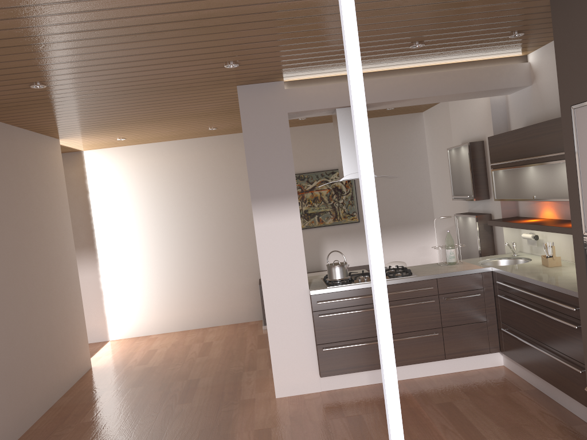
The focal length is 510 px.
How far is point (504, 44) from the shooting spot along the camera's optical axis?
3.98 m

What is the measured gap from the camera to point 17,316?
4442mm

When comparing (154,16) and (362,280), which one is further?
(362,280)

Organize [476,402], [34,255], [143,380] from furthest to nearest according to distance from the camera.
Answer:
[143,380], [34,255], [476,402]

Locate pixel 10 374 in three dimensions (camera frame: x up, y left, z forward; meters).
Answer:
(-1.28, 2.34, 4.21)

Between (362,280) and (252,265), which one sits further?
(252,265)

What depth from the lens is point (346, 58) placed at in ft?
3.07

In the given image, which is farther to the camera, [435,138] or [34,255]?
[435,138]

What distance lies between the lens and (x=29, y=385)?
4502 millimetres

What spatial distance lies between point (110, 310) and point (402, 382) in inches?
177

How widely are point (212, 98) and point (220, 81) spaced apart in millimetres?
634

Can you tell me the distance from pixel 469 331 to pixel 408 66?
2343mm

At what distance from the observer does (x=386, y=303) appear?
3.19ft

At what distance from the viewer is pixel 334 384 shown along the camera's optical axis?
14.6 feet

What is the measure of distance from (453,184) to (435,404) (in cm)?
265

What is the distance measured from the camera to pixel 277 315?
4.38 meters

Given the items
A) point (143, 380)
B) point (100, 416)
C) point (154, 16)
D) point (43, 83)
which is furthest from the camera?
point (143, 380)

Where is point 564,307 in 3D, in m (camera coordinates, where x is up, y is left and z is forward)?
(-0.58, -1.79, 3.36)

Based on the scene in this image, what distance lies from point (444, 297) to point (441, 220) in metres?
2.96

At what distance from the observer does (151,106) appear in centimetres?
468

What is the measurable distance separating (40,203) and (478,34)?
171 inches

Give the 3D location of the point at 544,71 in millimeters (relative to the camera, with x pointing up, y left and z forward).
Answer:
(1234, -2085, 4217)

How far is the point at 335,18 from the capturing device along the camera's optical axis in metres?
2.90
